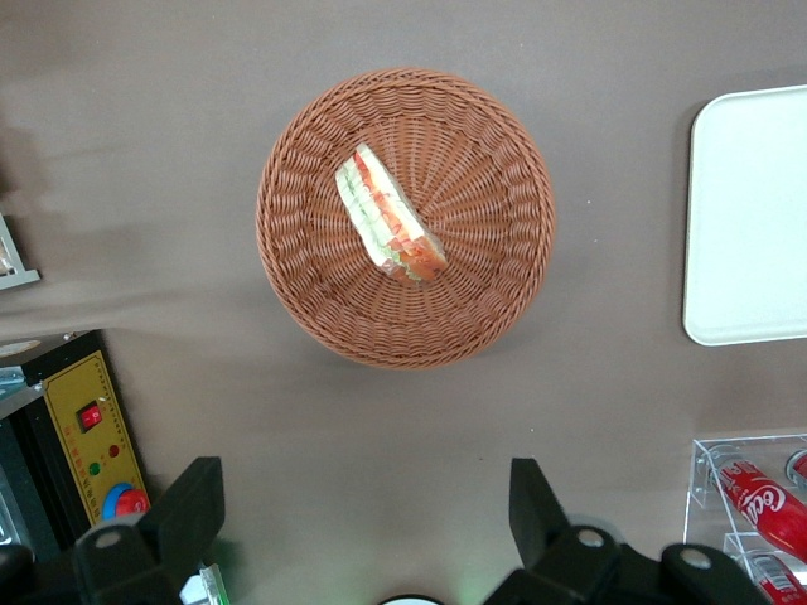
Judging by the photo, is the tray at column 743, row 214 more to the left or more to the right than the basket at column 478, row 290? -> Right.
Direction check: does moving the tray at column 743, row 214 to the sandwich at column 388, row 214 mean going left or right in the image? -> Left.
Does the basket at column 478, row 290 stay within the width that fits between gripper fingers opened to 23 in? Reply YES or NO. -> YES.
